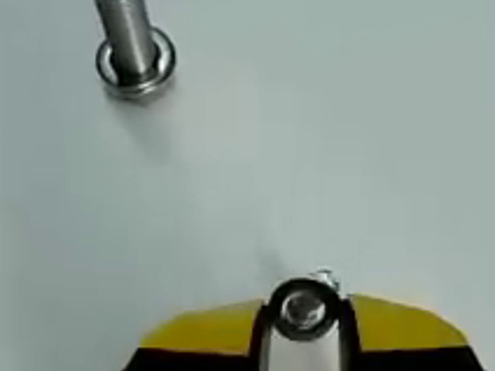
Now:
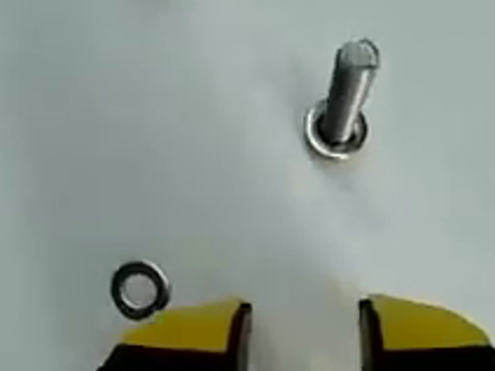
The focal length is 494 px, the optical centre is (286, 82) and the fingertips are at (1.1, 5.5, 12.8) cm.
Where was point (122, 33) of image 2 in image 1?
[117, 181]
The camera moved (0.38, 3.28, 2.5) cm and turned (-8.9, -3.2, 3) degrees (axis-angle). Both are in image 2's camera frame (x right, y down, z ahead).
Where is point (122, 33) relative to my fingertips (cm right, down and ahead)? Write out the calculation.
Same point in image 1: (117, 181)
Lens distortion: too large to triangulate
Depth ≈ 18.0 cm
Right of the camera ≈ -6.2 cm
Down from the camera ≈ -1.8 cm
From the fingertips = (right, down, depth) − fingertips = (-6.2, -1.8, 18.0) − (1.1, 5.5, 12.8) = (-7.3, -7.3, 5.2) cm
If I closed now, would that point be between the fingertips? no
